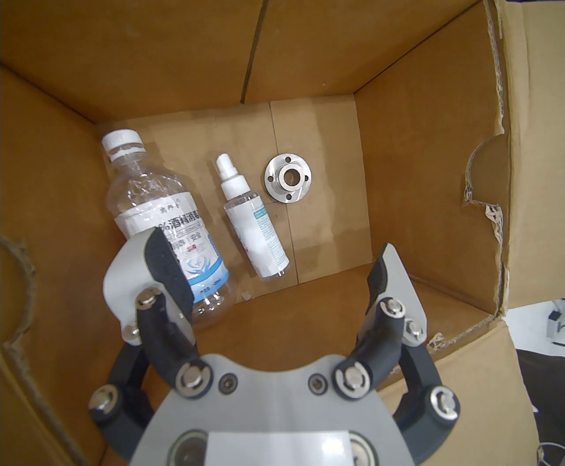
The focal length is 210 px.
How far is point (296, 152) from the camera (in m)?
0.254
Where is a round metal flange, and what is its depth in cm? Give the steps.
Position in the image: (288, 177)
Edges: (285, 203), (290, 153)
Apparent size = sqrt((290 - 285)^2 + (203 - 153)^2) = 50 px
True size ≈ 5.7 cm
Depth = focal length * true size / apparent size = 210 * 5.7 / 50 = 23.9 cm
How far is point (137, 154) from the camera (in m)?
0.180
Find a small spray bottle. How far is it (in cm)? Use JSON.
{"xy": [254, 230], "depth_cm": 21.4}
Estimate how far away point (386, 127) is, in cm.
23.3
